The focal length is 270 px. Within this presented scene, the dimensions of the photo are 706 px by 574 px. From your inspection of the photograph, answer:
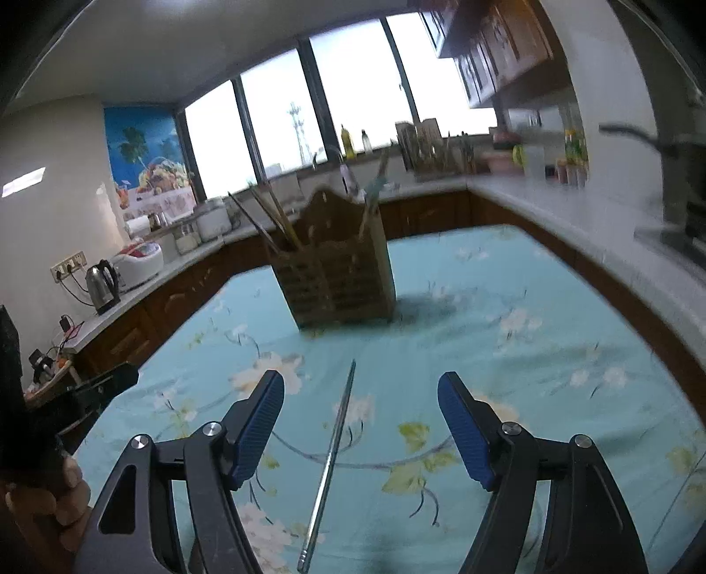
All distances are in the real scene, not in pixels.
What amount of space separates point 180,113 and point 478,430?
2.959 metres

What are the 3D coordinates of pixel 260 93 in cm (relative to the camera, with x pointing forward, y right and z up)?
(163.1, -80.5, 171.9)

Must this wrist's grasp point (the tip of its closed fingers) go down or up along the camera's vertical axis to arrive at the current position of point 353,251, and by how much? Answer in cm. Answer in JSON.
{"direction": "up", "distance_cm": 9.6}

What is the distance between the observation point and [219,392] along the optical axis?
295mm

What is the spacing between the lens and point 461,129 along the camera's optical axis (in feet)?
5.148

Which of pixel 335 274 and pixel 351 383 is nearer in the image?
pixel 351 383

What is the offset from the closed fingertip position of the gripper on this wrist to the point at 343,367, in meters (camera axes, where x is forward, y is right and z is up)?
(0.163, -0.018, -0.034)

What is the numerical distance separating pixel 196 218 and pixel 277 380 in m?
2.057

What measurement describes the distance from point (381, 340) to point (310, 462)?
0.548 feet

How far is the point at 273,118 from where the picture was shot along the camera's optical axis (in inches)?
68.47

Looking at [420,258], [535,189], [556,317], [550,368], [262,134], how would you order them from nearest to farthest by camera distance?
[550,368] < [556,317] < [420,258] < [535,189] < [262,134]

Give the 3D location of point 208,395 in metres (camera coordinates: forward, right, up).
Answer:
(0.295, -0.191, -0.118)

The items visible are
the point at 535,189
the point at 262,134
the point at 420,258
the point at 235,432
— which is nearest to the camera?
the point at 235,432

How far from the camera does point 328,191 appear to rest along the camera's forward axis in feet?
1.148

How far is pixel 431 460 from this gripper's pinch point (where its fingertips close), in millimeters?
102

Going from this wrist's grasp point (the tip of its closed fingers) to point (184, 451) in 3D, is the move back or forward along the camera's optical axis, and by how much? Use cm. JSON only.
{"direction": "back", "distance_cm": 7.2}

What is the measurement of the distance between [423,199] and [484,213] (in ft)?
1.189

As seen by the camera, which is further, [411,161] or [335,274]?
[411,161]

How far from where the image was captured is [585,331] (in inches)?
8.67

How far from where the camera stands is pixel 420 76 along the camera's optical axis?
1.431 metres

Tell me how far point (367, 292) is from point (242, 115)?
2298 mm

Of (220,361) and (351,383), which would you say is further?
(220,361)

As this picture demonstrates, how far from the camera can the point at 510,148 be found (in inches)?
48.94

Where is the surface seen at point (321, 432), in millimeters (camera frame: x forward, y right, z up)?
(218, -33, -114)

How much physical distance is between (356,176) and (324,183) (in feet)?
0.771

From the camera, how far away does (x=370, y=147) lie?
1.658 metres

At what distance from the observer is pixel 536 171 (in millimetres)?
925
